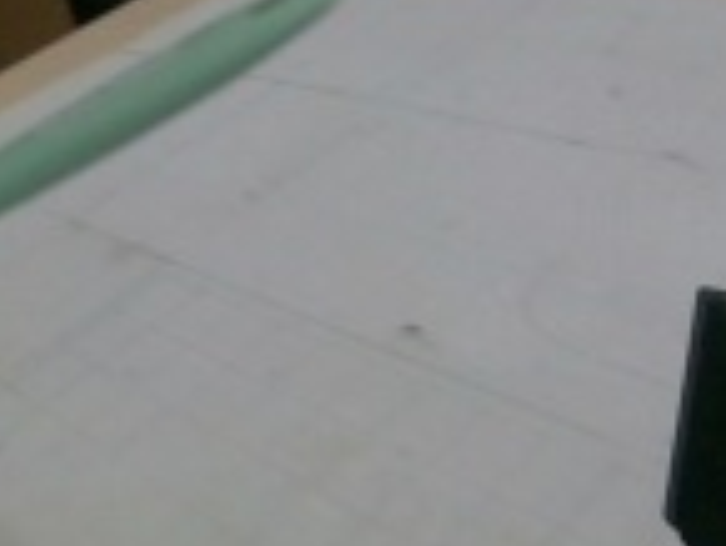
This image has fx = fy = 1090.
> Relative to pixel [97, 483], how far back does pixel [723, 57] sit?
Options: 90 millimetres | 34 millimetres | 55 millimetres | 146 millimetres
146 millimetres
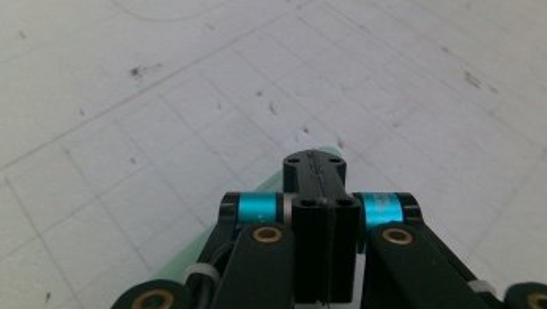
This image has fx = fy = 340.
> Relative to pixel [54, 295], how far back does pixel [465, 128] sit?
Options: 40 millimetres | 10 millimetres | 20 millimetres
40 millimetres
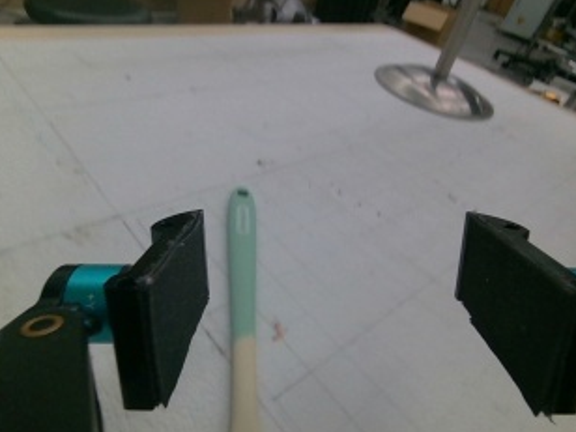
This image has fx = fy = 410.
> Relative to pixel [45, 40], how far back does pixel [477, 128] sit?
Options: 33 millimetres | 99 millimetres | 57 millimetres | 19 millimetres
57 millimetres
